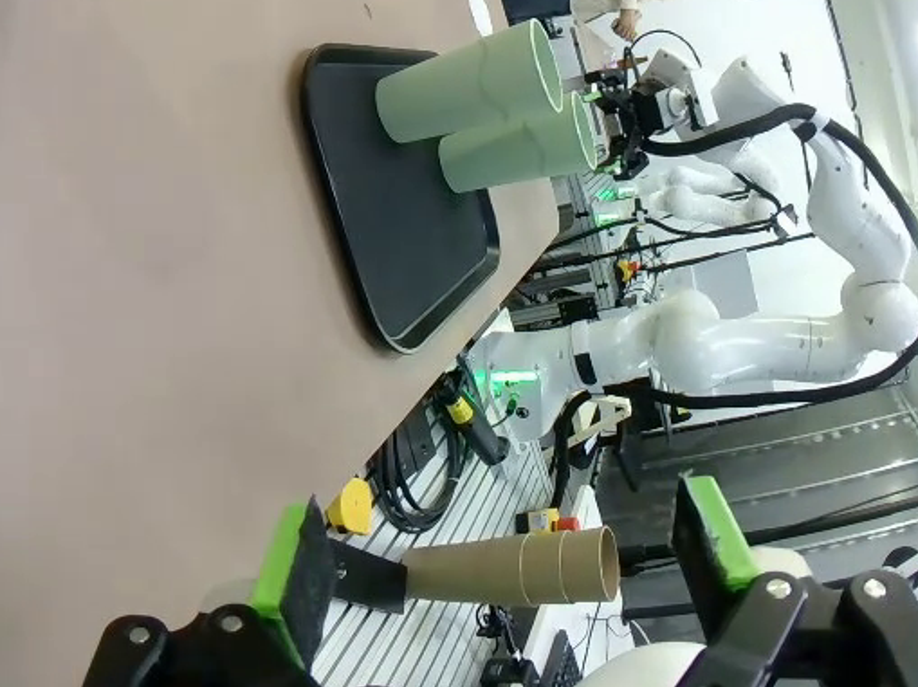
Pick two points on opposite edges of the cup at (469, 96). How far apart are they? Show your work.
Actual size: about 7.0 cm
Edges: (458, 49), (476, 126)
Size in the image = sqrt((476 - 458)^2 + (126 - 49)^2) = 79 px
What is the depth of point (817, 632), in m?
0.092
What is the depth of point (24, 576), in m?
0.184
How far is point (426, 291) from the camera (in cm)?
61.7
